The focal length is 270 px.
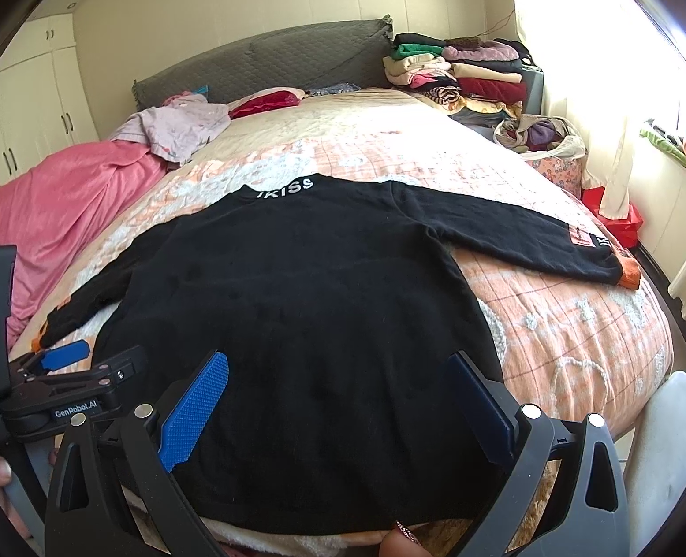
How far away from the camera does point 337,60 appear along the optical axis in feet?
4.961

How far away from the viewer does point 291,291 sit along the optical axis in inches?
10.22

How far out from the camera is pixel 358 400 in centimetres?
18.5

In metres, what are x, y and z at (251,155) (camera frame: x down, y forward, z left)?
(-0.327, 0.639, 0.241)

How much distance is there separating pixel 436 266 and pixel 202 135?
42.42 inches

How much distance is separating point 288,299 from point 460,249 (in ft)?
0.626

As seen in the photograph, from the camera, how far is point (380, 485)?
0.146 m

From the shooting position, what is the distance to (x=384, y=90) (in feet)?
4.455

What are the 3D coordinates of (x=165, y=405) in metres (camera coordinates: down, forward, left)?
(0.041, 0.067, 0.057)

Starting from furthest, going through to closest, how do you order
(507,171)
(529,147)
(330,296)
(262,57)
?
1. (262,57)
2. (529,147)
3. (507,171)
4. (330,296)

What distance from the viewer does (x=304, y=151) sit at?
0.598 meters

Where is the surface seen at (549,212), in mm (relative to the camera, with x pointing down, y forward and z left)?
(-104, 326, -327)

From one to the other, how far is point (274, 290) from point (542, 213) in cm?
38.4

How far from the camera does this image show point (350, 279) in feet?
0.871

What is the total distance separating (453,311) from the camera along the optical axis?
223 millimetres

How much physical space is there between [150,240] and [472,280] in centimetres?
46.1

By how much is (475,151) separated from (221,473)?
69.7cm

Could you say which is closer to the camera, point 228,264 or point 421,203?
point 228,264

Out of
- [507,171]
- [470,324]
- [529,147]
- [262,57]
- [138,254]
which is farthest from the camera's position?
[262,57]

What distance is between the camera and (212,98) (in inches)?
61.59

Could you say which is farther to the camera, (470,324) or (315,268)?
(315,268)

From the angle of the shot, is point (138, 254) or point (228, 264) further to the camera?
point (138, 254)

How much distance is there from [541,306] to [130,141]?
3.823 ft
